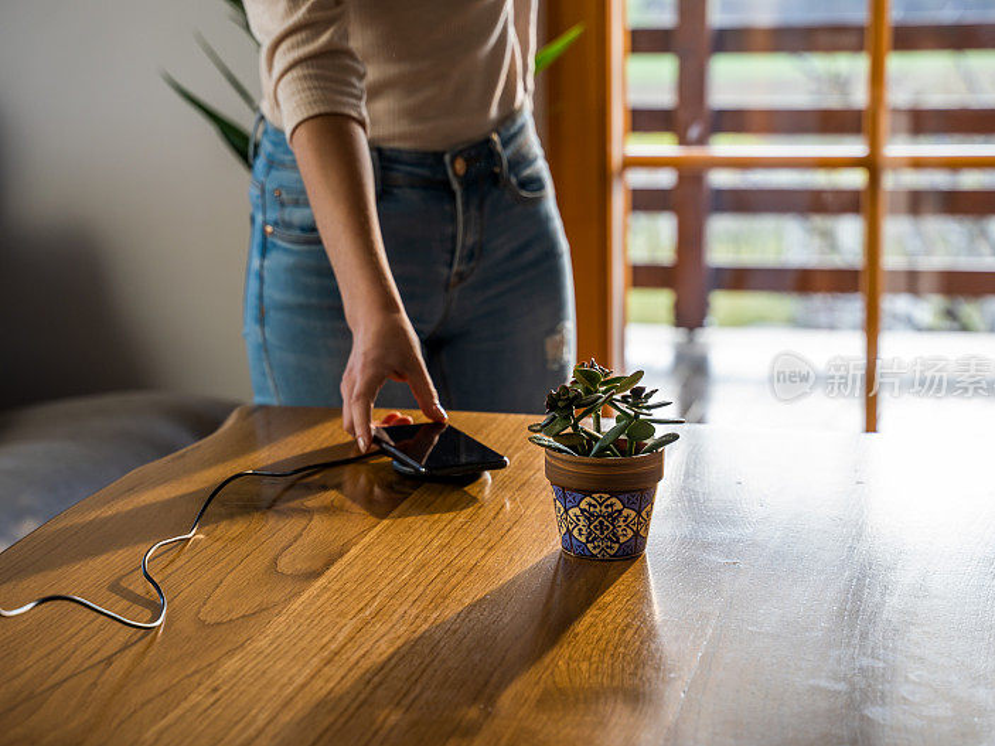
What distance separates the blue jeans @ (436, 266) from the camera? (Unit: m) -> 1.84
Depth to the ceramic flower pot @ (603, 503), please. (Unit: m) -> 1.35
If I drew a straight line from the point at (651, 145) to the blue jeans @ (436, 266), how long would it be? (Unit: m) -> 0.97
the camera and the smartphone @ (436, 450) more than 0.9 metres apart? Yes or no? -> yes
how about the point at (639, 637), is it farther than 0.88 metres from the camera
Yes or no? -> yes
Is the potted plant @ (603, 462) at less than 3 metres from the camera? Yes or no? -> yes
